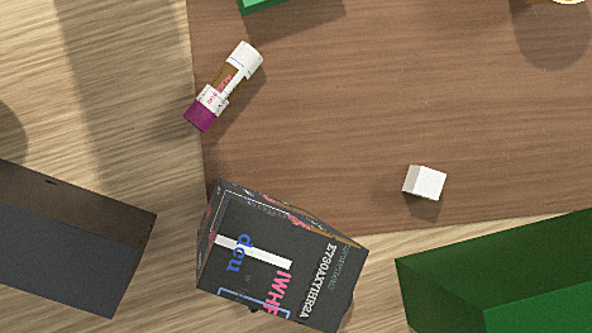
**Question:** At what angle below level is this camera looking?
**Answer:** ~79°.

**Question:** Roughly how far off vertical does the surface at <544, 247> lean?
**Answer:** ~0°.

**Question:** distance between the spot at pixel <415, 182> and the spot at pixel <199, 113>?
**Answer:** ~17.1 centimetres.

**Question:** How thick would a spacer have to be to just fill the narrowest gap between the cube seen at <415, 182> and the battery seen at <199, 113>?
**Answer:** ~14.3 centimetres.

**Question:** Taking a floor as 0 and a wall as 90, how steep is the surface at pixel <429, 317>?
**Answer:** ~90°.

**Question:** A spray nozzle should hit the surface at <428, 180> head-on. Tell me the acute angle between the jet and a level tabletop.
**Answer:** ~90°.

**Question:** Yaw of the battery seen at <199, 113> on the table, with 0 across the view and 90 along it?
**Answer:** ~50°.

